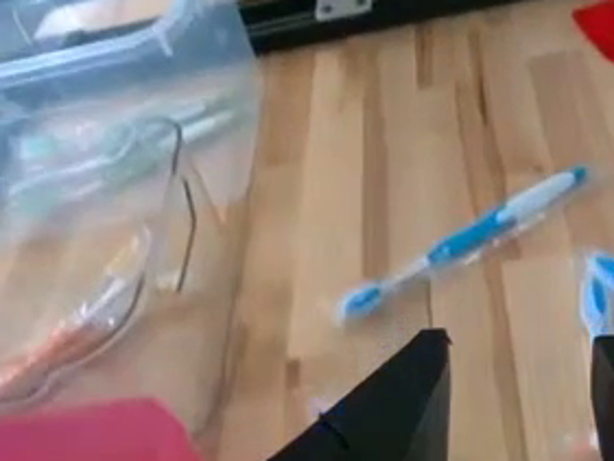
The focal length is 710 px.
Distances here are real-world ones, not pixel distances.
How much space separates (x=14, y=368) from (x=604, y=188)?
14.78 inches

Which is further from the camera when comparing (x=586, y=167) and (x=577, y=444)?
(x=586, y=167)

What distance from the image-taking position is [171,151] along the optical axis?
0.591m

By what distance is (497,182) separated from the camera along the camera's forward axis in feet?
1.495

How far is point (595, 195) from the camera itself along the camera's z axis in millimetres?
420

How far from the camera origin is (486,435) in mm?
346

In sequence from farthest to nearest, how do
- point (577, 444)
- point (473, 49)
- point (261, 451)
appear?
point (473, 49) → point (261, 451) → point (577, 444)

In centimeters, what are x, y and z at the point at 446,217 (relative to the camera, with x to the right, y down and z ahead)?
(9.1, -0.9, 45.2)

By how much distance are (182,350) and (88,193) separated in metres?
0.196

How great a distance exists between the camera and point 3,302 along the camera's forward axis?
539mm

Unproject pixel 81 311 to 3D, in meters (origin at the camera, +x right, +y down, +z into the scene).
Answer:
(-0.134, 0.050, 0.471)

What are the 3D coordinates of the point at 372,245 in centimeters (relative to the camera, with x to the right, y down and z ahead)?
(4.3, 1.0, 45.7)

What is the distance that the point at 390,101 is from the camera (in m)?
0.549

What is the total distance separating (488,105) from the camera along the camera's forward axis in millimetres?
508

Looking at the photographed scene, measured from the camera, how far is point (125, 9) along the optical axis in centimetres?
58.3

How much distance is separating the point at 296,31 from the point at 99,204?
0.217 meters

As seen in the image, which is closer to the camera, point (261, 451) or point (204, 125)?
point (261, 451)

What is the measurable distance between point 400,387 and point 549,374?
0.298 meters

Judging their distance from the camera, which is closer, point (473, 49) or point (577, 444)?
point (577, 444)

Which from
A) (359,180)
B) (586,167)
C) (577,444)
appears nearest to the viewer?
(577,444)

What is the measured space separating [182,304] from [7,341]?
0.122m

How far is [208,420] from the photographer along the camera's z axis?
412 mm

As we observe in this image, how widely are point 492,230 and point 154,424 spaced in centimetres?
21.7
